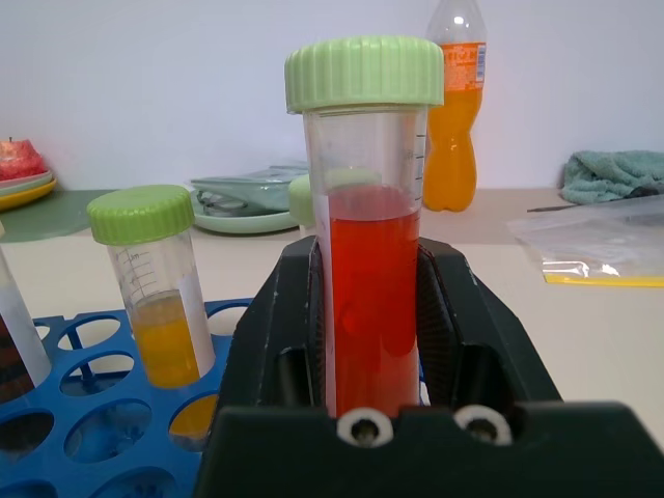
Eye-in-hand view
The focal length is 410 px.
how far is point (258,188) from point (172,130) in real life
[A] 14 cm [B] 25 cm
[B]
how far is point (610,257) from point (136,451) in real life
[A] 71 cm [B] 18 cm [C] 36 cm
[C]
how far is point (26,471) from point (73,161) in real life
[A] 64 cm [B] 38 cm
[A]
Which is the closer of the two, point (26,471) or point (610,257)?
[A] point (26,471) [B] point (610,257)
[A]
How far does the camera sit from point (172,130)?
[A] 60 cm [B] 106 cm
[A]
